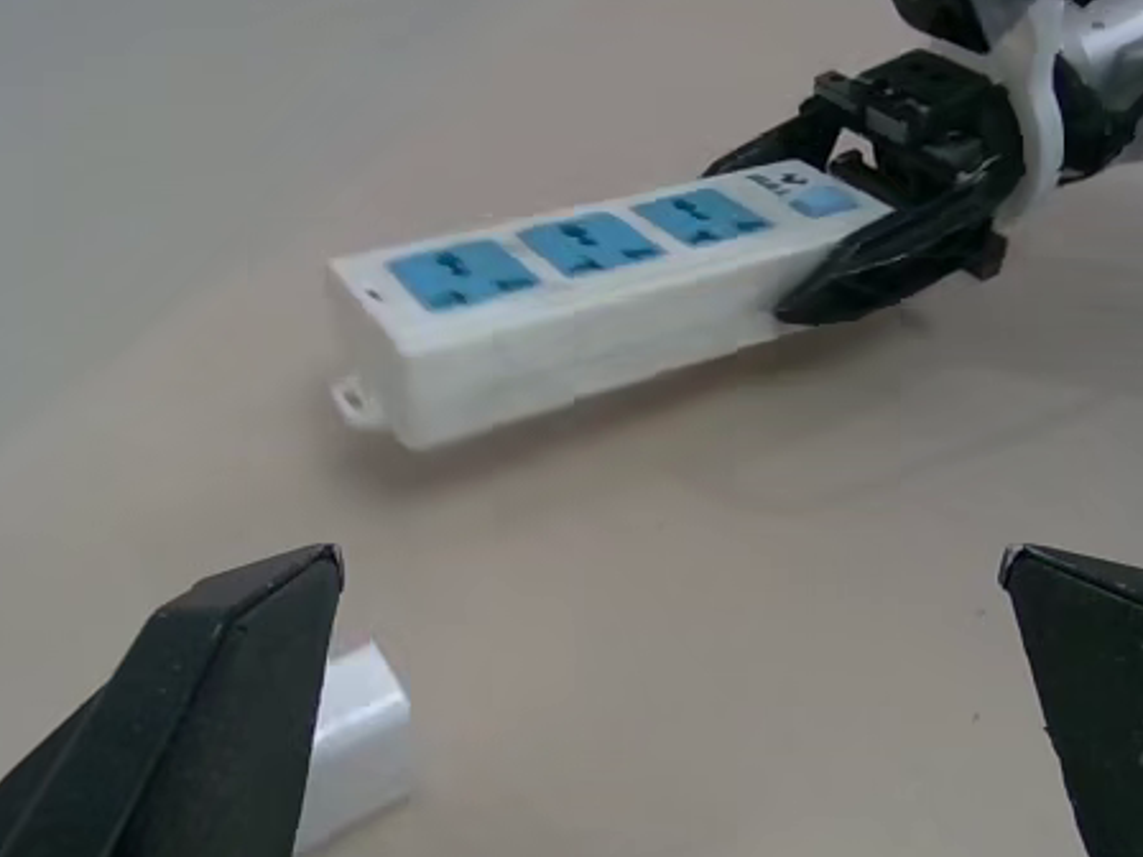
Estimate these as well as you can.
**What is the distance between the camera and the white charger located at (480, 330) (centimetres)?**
Around 26.7 centimetres.

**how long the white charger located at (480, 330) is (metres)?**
Roughly 0.144 metres.

